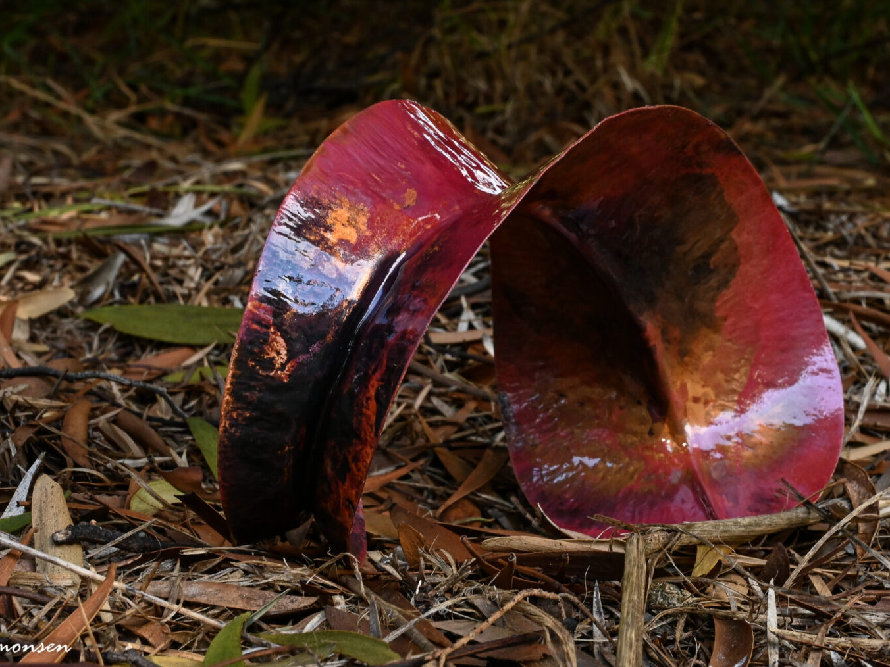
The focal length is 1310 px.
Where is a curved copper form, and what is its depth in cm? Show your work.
Position in the image: (576, 312)
Opposite edges: (245, 322), (824, 333)
Apparent size = √((824 − 245)² + (333 − 322)²) = 579 px
True size ≈ 20.3 cm
Depth = focal length × true size / apparent size = 1310 × 20.3 / 579 = 45.9 cm
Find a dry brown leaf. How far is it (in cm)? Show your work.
Position in the image: (230, 596)
Opposite edges: (147, 587), (316, 604)
Apparent size = √((316 − 147)² + (604 − 587)²) = 170 px
True size ≈ 5.0 cm
Depth = focal length × true size / apparent size = 1310 × 5.0 / 170 = 38.5 cm
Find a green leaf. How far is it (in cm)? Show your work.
Position in the image: (171, 321)
Opposite edges: (80, 316), (238, 326)
Apparent size = √((238 − 80)² + (326 − 316)²) = 158 px
True size ≈ 6.6 cm
Depth = focal length × true size / apparent size = 1310 × 6.6 / 158 = 54.7 cm
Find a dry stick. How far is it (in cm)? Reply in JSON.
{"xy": [886, 505], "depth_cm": 43.4}
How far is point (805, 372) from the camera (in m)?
0.48
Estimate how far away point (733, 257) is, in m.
0.48
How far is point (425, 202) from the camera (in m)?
0.40
